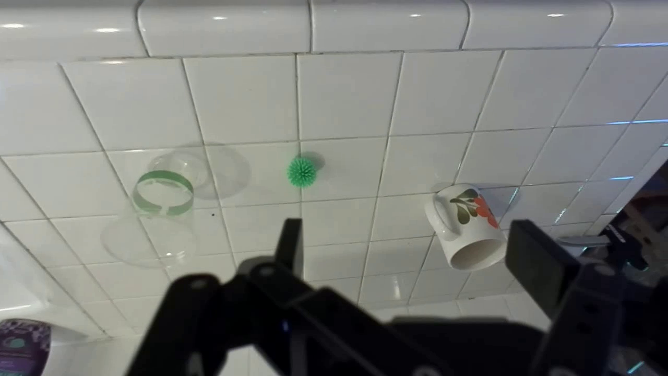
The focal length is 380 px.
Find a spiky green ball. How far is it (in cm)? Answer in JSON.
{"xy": [302, 167], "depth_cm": 47.6}
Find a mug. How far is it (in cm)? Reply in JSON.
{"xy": [460, 215], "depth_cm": 52.2}
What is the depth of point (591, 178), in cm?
59.7
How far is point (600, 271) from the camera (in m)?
0.11
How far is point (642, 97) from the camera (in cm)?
48.5
